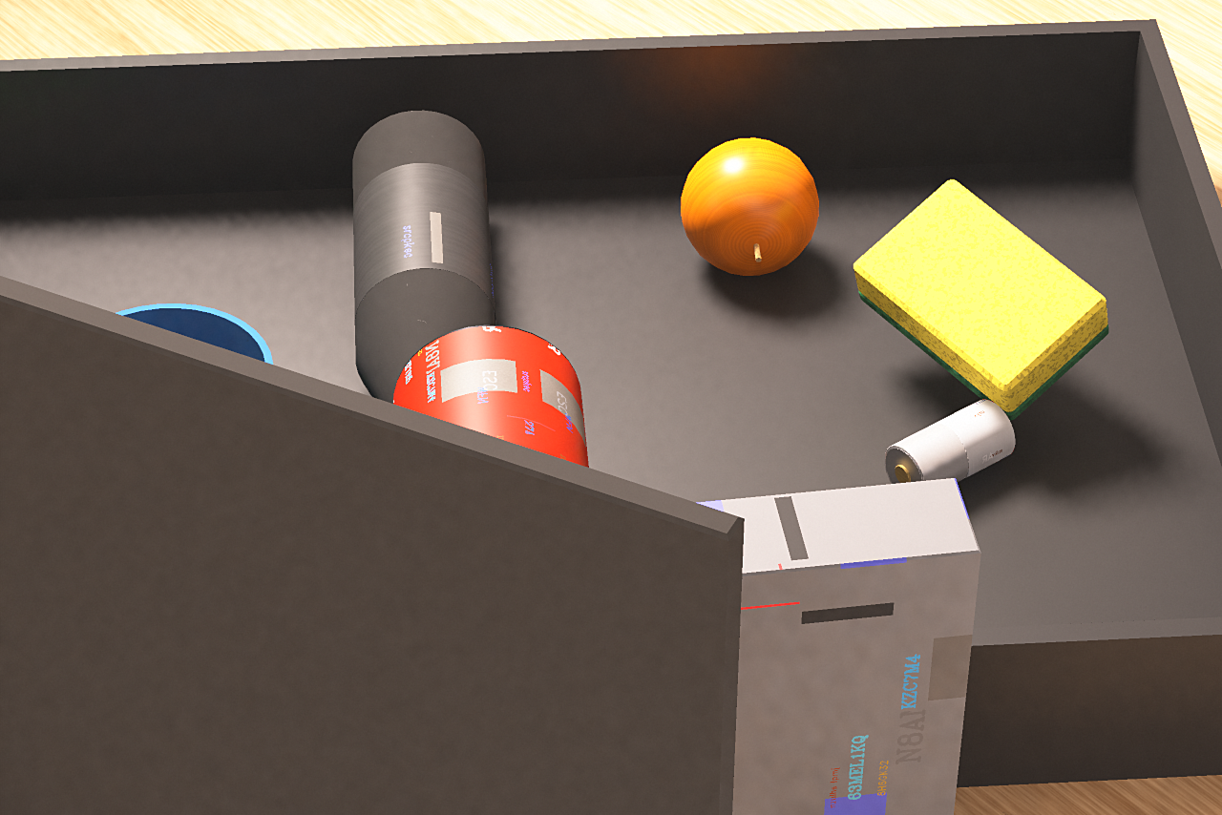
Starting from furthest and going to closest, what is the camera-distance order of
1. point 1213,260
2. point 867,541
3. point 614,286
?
1. point 614,286
2. point 1213,260
3. point 867,541

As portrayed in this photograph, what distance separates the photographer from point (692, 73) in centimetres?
149.7

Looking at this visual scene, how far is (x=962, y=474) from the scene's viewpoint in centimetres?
135.7

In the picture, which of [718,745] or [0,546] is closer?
[718,745]

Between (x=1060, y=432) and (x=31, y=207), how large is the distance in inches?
19.04

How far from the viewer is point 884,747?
1.16m

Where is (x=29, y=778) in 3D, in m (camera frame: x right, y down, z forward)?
(-0.154, 0.098, 0.869)

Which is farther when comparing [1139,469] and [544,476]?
[1139,469]

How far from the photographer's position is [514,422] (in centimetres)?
122.0

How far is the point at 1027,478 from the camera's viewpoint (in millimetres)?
1372

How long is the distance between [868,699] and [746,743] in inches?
1.79

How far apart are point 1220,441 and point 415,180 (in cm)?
36.2

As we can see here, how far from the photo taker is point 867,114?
151.8cm

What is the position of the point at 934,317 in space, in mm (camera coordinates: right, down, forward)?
(135, -38, 1372)

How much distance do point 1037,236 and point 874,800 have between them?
40.5 cm

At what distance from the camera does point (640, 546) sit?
709 mm

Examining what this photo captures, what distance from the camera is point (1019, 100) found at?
4.983ft

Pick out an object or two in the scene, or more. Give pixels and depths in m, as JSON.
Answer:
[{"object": "bottle", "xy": [417, 240], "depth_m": 1.396}, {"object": "battery", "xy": [953, 446], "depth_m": 1.351}]
